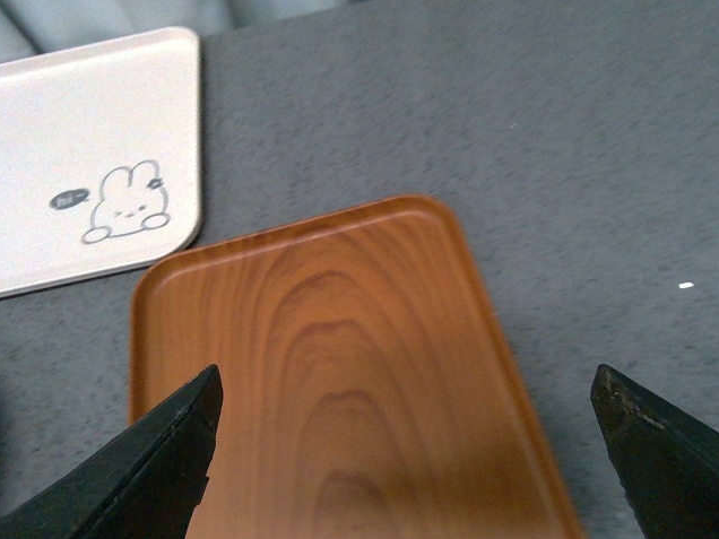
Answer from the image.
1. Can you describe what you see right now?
Between my two black gripper fingers is a brown wood-grain tray on a dark grey speckled surface, with part of a white tray showing a bunny drawing beside it.
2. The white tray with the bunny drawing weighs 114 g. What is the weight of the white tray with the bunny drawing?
The white tray with the bunny drawing weighs 114 g.
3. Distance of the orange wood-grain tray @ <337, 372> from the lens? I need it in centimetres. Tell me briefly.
In this image, the depth of the orange wood-grain tray @ <337, 372> is roughly 25.9cm.
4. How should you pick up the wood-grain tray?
Grip its raised rim and keep it level.
